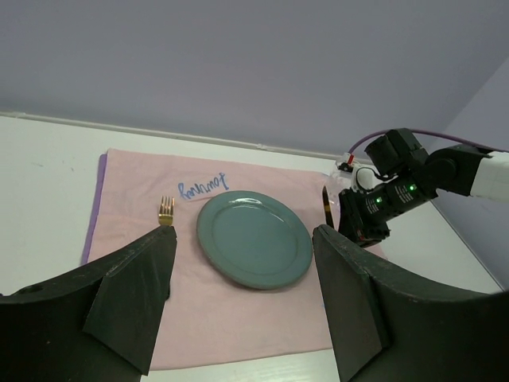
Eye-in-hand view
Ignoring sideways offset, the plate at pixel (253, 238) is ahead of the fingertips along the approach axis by 215 millimeters.
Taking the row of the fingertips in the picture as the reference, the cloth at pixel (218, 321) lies below it.
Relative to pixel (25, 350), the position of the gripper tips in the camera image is higher.
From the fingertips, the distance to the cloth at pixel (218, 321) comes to 342 millimeters.
